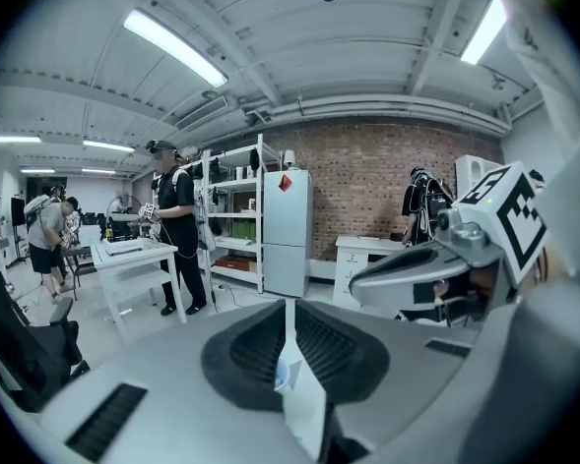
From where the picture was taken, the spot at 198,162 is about 1.96 m away.
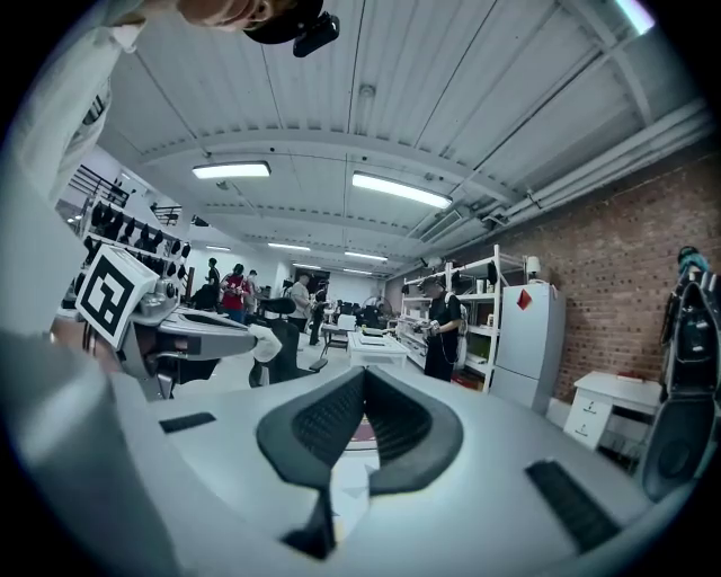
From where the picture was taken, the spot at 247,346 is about 0.16 m away.
